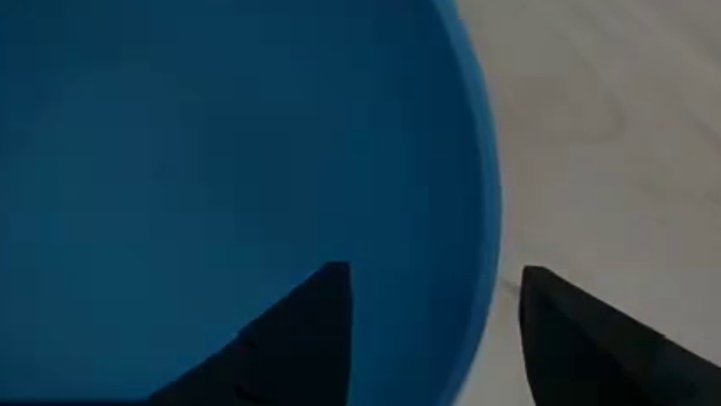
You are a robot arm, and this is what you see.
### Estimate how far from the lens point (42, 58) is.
Approximately 15.6 centimeters.

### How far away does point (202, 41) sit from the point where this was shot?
I'd say 15.5 centimeters.

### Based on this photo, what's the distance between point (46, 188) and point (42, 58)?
About 3.6 centimeters, straight-line.

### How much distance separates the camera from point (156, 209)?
16.8 centimeters or so.

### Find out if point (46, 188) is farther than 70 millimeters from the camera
yes

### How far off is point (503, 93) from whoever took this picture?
I'd estimate 16.4 centimeters.

